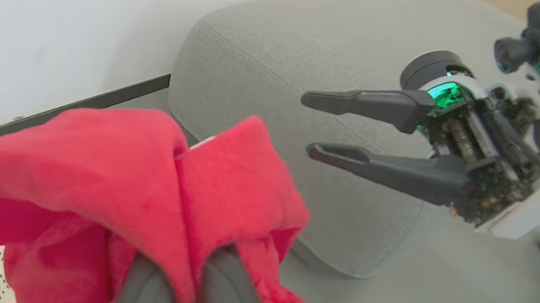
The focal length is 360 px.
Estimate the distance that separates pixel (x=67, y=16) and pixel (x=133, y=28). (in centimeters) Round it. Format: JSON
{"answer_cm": 18}
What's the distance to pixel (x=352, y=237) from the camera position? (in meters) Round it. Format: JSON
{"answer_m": 0.60}
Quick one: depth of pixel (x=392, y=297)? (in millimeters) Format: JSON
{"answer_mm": 767}
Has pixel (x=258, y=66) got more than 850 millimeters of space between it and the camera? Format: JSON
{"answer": false}
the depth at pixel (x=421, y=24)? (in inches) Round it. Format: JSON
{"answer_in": 34}
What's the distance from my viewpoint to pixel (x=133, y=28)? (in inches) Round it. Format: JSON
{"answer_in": 32}
